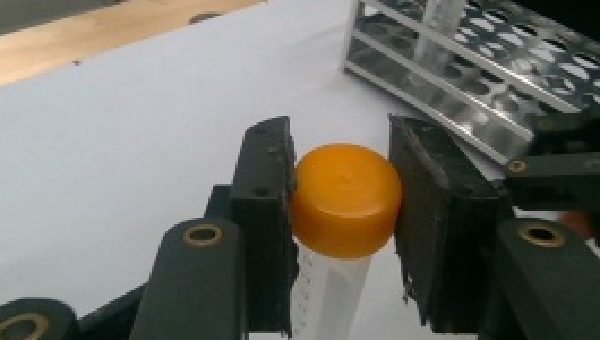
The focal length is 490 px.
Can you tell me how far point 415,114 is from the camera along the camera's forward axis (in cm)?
38.9

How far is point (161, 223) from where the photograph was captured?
28.2 centimetres

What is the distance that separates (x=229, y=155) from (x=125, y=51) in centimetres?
14.5

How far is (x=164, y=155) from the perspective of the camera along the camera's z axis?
12.63 inches

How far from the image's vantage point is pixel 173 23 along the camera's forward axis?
47.6 cm

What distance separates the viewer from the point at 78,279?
250 millimetres

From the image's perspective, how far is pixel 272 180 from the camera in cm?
8.4

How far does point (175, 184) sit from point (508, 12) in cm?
27.8

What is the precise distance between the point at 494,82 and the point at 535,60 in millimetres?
32

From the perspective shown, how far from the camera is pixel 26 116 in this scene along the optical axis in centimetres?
32.7

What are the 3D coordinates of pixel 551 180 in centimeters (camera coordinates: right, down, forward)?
(8.5, 0.3, 16.7)

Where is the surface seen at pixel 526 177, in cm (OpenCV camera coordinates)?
(7.8, 0.3, 17.1)

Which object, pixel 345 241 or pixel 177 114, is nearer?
pixel 345 241

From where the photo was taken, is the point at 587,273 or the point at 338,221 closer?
the point at 587,273

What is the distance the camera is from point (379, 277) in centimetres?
27.8

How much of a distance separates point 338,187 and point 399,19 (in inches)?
11.37

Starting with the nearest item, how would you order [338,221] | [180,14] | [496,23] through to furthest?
[338,221], [496,23], [180,14]

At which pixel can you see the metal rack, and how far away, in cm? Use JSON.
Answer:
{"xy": [537, 66], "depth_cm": 32.1}
